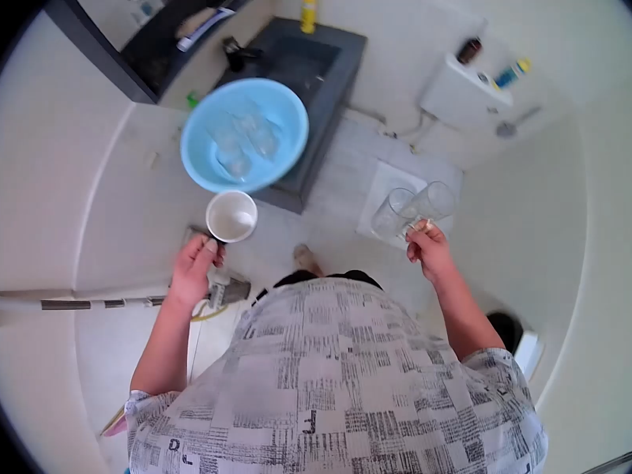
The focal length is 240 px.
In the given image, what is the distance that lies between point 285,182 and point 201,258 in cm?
56.1

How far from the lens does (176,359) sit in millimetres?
338

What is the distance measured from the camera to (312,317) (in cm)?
31.8

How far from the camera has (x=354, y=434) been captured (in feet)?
0.509

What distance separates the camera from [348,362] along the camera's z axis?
0.797 ft

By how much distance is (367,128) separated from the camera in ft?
5.128

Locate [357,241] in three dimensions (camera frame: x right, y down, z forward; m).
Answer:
(0.270, 0.028, 1.591)

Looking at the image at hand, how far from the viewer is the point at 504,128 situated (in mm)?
923

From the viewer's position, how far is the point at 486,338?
352 millimetres

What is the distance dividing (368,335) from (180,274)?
0.957 ft

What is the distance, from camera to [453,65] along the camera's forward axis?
0.683 metres

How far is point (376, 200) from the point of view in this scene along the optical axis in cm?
163.1

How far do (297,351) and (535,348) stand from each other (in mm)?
907

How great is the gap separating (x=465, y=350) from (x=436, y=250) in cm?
22.4

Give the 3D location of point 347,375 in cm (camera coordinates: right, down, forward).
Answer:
(3.1, 14.6, 22.4)

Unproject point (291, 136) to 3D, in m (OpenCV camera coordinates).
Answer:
(-0.074, -0.287, 0.651)
